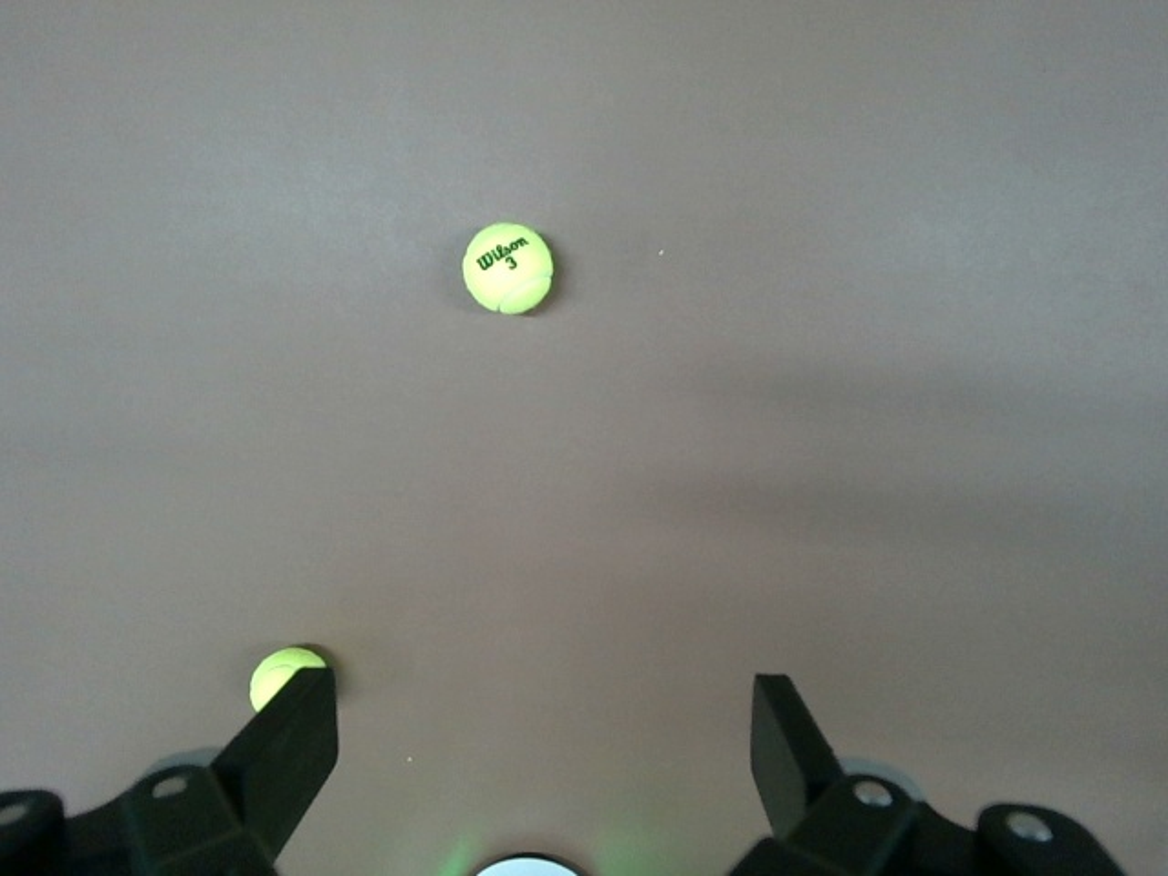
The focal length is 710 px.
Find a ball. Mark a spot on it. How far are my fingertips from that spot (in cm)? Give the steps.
Where the fingertips would meet: at (545, 713), depth ≈ 16.4 cm
Ball: at (508, 256), depth ≈ 52.8 cm
Ahead = object depth - fingertip depth = 52.8 - 16.4 = 36.4 cm
Right of the fingertips ≈ -5.1 cm
Down from the fingertips ≈ -20.4 cm
Straight-line distance = √(ahead² + right² + down²) = √(36.4² + (-5.1)² + (-20.4)²) = 42.0 cm
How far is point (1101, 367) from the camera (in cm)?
59.4
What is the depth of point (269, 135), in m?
0.57
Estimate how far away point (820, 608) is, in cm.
64.7
